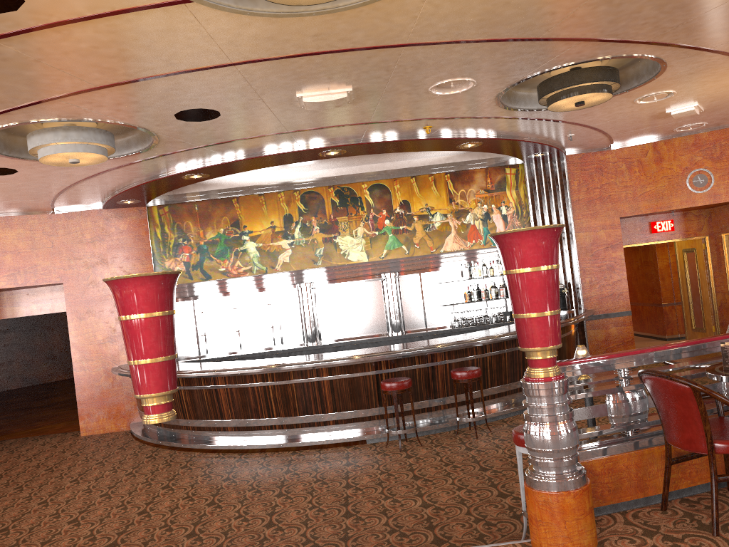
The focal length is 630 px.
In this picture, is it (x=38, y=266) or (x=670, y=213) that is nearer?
(x=38, y=266)

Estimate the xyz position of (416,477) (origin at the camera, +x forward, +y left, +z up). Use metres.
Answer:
(5.90, -0.49, -1.82)

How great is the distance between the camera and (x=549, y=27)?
476cm

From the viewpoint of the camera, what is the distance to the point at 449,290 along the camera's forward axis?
1067 cm

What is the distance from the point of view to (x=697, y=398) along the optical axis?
312cm

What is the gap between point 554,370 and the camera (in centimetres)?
319

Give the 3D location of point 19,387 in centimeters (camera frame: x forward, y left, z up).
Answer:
(1971, 1077, -327)

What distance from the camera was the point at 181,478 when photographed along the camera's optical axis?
6.84 meters

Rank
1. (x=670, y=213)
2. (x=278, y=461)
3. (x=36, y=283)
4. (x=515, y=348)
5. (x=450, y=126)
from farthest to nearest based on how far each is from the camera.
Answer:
(x=670, y=213) > (x=36, y=283) > (x=515, y=348) > (x=450, y=126) > (x=278, y=461)

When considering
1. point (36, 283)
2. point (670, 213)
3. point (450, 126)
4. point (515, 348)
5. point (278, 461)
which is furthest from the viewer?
point (670, 213)

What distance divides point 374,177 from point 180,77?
5718 mm

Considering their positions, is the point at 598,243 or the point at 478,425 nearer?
the point at 478,425

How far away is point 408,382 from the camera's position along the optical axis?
22.8 feet

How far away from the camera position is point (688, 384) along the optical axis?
3117 millimetres

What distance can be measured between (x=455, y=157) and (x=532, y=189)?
1.38 m

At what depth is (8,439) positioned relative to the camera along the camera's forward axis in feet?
35.6

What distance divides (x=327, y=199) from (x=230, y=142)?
11.6 feet

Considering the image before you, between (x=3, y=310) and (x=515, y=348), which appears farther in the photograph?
(x=3, y=310)

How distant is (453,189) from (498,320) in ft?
7.55

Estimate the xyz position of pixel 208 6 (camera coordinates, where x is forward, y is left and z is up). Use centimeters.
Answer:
(376, 93, 164)

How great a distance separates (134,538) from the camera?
204 inches

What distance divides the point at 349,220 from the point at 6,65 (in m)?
6.55

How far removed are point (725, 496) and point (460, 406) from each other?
430cm
